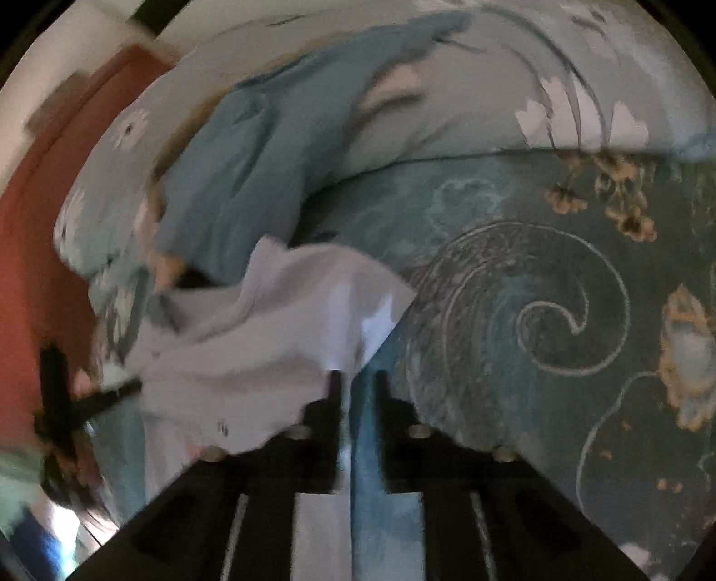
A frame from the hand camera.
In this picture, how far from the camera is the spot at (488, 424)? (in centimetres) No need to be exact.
13 centimetres

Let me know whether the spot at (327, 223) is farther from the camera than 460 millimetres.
no

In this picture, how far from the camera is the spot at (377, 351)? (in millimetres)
172 millimetres

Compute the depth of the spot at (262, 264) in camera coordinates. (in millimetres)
207 millimetres

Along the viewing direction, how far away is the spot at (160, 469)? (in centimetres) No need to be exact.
24 centimetres

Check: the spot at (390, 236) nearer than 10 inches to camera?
yes

